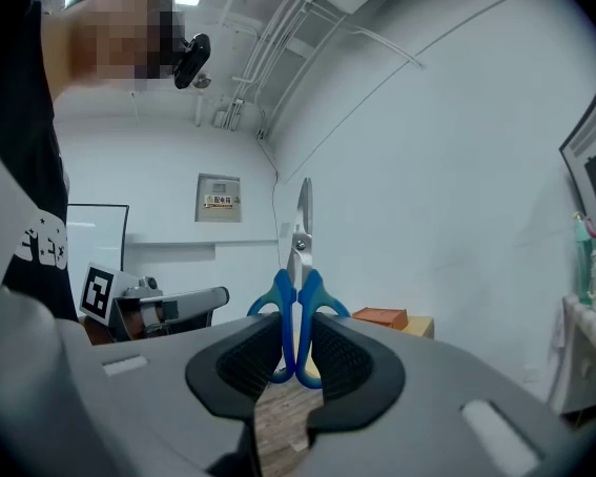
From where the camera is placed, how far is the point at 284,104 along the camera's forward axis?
5.264 feet

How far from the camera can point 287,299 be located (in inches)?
4.10

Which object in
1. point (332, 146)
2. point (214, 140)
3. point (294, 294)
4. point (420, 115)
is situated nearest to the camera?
point (294, 294)

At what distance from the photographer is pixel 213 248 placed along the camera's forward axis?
145.0 centimetres

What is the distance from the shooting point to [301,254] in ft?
0.379

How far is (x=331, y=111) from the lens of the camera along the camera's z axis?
112.7 cm

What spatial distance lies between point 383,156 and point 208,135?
2.010 m

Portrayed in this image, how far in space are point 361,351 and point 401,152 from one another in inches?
39.07

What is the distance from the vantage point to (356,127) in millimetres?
944

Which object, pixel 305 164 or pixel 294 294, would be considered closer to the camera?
pixel 294 294

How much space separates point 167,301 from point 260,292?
1.487 m

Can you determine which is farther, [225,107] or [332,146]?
[225,107]

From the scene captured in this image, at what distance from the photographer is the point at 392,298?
2.563ft

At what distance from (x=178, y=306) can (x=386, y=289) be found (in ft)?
3.131

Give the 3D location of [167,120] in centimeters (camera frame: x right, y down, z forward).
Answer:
(-167.8, -152.2, 139.4)

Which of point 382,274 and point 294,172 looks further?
point 294,172

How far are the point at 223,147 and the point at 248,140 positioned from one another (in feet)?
1.309

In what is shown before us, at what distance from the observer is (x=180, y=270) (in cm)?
124.0

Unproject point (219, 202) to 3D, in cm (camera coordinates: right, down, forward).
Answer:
(-82.9, -38.1, 154.3)

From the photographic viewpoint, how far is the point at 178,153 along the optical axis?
139.6cm

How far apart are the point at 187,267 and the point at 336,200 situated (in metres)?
1.430

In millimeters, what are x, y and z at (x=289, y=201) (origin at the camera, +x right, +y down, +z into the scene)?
(-93, -414, 1725)

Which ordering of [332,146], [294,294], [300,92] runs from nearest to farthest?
1. [294,294]
2. [332,146]
3. [300,92]
